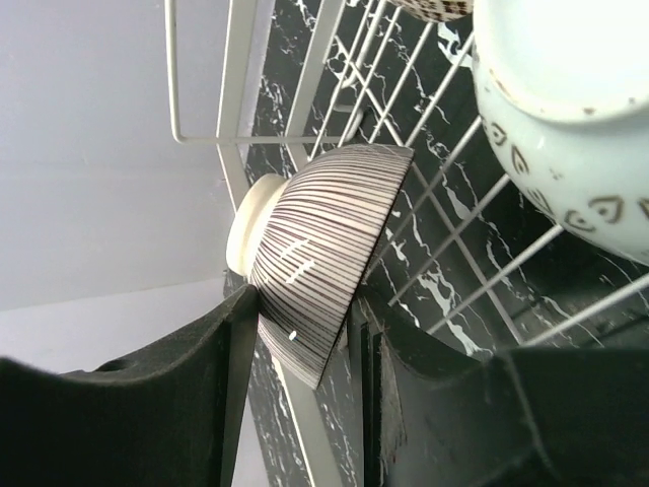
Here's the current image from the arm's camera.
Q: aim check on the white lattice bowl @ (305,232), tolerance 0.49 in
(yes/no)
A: no
